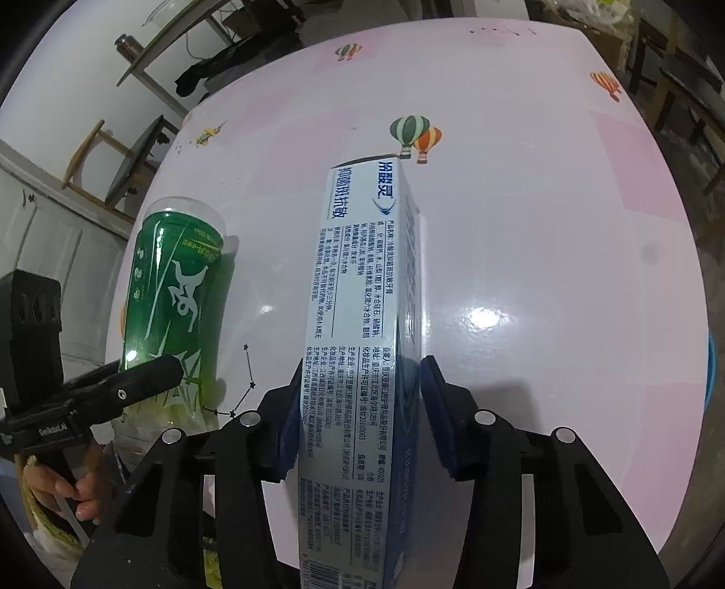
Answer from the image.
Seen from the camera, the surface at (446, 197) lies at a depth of 5.5 inches.
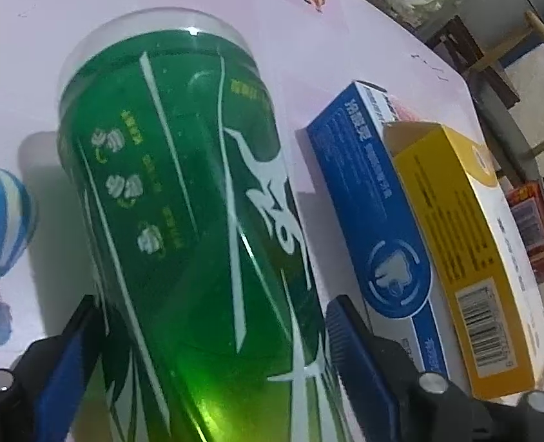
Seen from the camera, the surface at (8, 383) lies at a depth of 2.5 inches.
